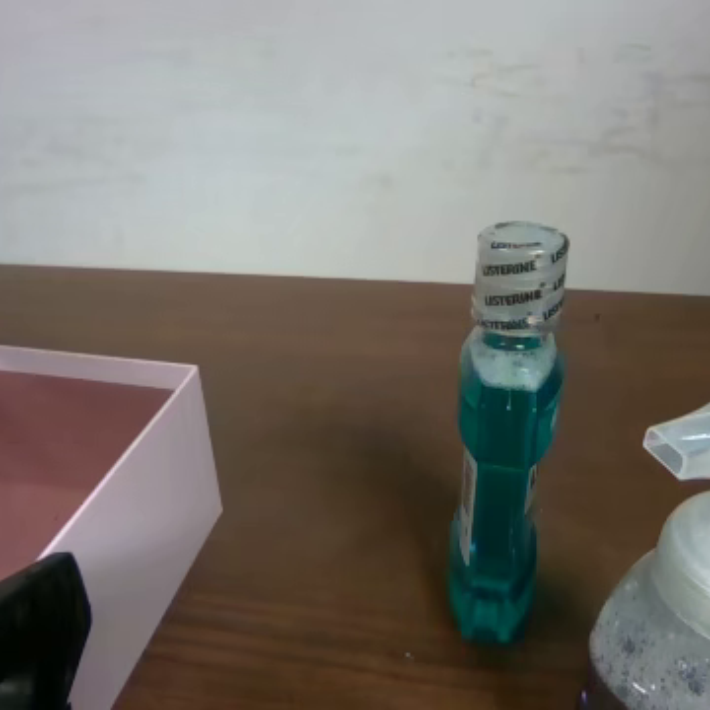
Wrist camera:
[INFO] the mouthwash bottle at (509, 357) forward distance from tips along the approach axis (inches): 4.9
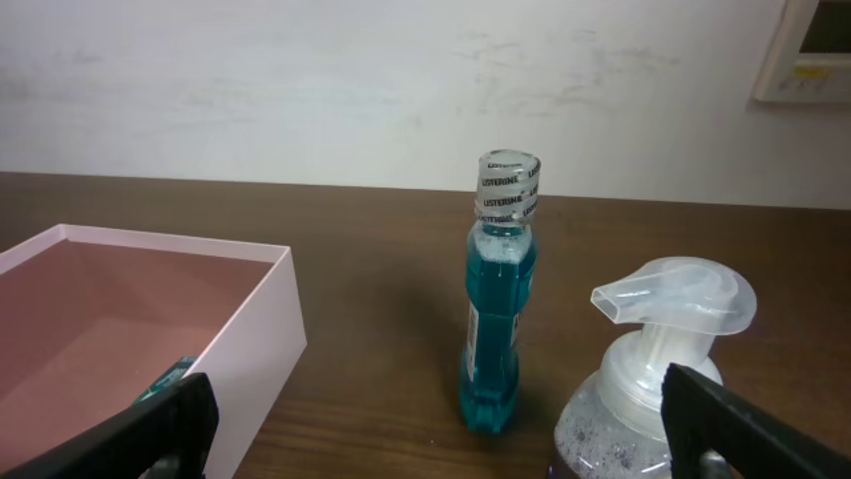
[INFO] the small bottle at (684, 294) forward distance from tips along the approach axis (inches): 1.9
